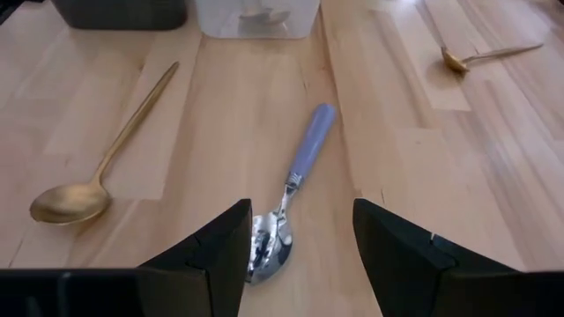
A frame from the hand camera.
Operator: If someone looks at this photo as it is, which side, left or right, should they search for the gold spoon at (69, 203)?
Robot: left
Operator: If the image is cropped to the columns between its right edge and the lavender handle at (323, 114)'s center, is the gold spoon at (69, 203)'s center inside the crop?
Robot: no
